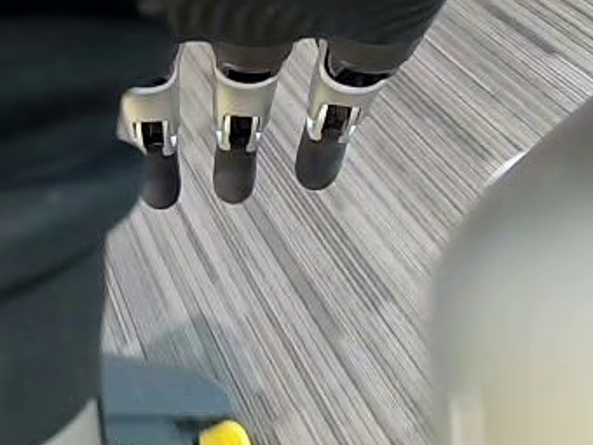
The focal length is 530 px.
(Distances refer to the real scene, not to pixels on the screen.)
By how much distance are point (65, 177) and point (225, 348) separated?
74.9 cm

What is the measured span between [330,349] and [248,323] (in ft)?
0.445

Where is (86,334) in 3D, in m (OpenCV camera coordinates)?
(-0.027, 0.014, 0.064)

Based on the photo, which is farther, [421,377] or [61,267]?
[421,377]

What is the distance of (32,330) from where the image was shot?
5.6 cm

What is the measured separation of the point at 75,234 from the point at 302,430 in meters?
0.676

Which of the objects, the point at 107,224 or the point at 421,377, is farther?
the point at 421,377

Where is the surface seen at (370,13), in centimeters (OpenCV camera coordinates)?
(1.0, -2.9, 7.6)

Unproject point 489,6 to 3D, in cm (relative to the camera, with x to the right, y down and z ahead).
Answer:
(23.5, -26.9, 70.5)

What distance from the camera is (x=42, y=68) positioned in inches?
1.93

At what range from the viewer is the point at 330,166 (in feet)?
0.573

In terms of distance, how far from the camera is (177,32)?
7.1 centimetres

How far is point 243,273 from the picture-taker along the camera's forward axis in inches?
31.15

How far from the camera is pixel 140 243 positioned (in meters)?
0.930

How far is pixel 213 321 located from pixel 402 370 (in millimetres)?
295

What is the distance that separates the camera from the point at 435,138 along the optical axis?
2.280 ft

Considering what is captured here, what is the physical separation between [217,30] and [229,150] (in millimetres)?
89

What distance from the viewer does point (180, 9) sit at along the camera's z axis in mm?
67

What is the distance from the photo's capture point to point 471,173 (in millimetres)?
661

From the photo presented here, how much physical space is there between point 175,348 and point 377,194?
1.302 feet

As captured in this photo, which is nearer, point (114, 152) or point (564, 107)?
point (114, 152)
